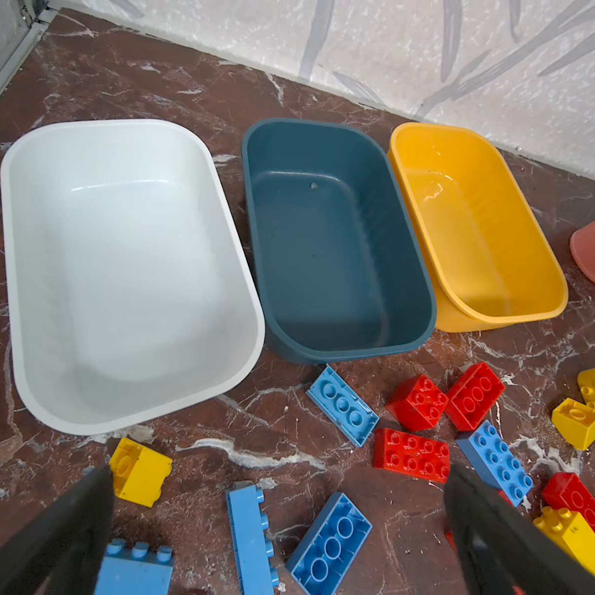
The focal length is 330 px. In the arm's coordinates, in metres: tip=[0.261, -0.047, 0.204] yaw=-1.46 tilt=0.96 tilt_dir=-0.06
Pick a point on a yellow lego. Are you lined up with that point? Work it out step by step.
Yellow lego: pixel (139, 467)
Spot straight below the gripper: (213, 484)
Offset right in the picture ≈ -0.054 m
Offset up in the picture ≈ 0.010 m
Picture right, in the arm's axes = (cos(yaw), sin(yaw)) = (cos(-1.46), sin(-1.46)) = (0.111, -0.994)
Picture up, in the arm's axes = (-sin(yaw), cos(yaw)) = (0.994, 0.111)
Move = offset right * picture right + offset up * picture up = -0.054 * (0.111, -0.994) + 0.010 * (0.994, 0.111) = (0.004, 0.055) m
Goal = tip + move = (0.261, -0.047) + (0.004, 0.055) = (0.265, 0.008) m
Length of the move = sqrt(0.004^2 + 0.055^2) = 0.055 m
Lined up (within 0.02 m)? 0.055 >= 0.02, so no
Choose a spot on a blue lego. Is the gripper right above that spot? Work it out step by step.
Blue lego: pixel (325, 554)
Spot straight below the gripper: (213, 484)
Offset right in the picture ≈ 0.083 m
Offset up in the picture ≈ -0.042 m
Picture right, in the arm's axes = (cos(yaw), sin(yaw)) = (cos(-1.46), sin(-1.46)) = (0.111, -0.994)
Picture up, in the arm's axes = (-sin(yaw), cos(yaw)) = (0.994, 0.111)
Move = offset right * picture right + offset up * picture up = 0.083 * (0.111, -0.994) + (-0.042) * (0.994, 0.111) = (-0.033, -0.087) m
Goal = tip + move = (0.261, -0.047) + (-0.033, -0.087) = (0.228, -0.134) m
Length of the move = sqrt((-0.033)^2 + (-0.087)^2) = 0.093 m
Lined up (within 0.02 m)? 0.093 >= 0.02, so no
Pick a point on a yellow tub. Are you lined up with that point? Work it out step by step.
Yellow tub: pixel (496, 273)
Spot straight below the gripper: (213, 484)
Offset right in the picture ≈ 0.335 m
Offset up in the picture ≈ 0.218 m
Picture right, in the arm's axes = (cos(yaw), sin(yaw)) = (cos(-1.46), sin(-1.46)) = (0.111, -0.994)
Picture up, in the arm's axes = (-sin(yaw), cos(yaw)) = (0.994, 0.111)
Move = offset right * picture right + offset up * picture up = 0.335 * (0.111, -0.994) + 0.218 * (0.994, 0.111) = (0.254, -0.309) m
Goal = tip + move = (0.261, -0.047) + (0.254, -0.309) = (0.515, -0.356) m
Length of the move = sqrt(0.254^2 + (-0.309)^2) = 0.400 m
Lined up (within 0.02 m)? 0.400 >= 0.02, so no
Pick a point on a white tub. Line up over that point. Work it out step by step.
White tub: pixel (136, 317)
Spot straight below the gripper: (213, 484)
Offset right in the picture ≈ -0.079 m
Offset up in the picture ≈ 0.124 m
Picture right, in the arm's axes = (cos(yaw), sin(yaw)) = (cos(-1.46), sin(-1.46)) = (0.111, -0.994)
Picture up, in the arm's axes = (-sin(yaw), cos(yaw)) = (0.994, 0.111)
Move = offset right * picture right + offset up * picture up = -0.079 * (0.111, -0.994) + 0.124 * (0.994, 0.111) = (0.114, 0.092) m
Goal = tip + move = (0.261, -0.047) + (0.114, 0.092) = (0.375, 0.045) m
Length of the move = sqrt(0.114^2 + 0.092^2) = 0.146 m
Lined up to begin with (within 0.02 m)? 0.146 >= 0.02, so no
